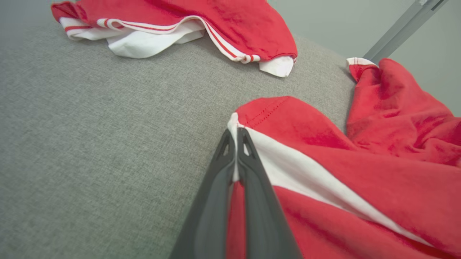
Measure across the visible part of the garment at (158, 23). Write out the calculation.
True size: about 23.2 cm
Endpoints: (51, 9), (294, 41)
Size in the image = sqrt((294 - 51)^2 + (41 - 9)^2) = 245 px
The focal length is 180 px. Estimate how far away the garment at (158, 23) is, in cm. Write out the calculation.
Depth = focal length * true size / size in the image = 180 * 23.2 / 245 = 17.0 cm
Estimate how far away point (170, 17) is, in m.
0.18
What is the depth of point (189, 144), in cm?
12.6
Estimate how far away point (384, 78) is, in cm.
20.5
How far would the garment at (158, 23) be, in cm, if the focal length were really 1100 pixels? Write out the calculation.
Depth = focal length * true size / size in the image = 1100 * 23.2 / 245 = 104.2 cm
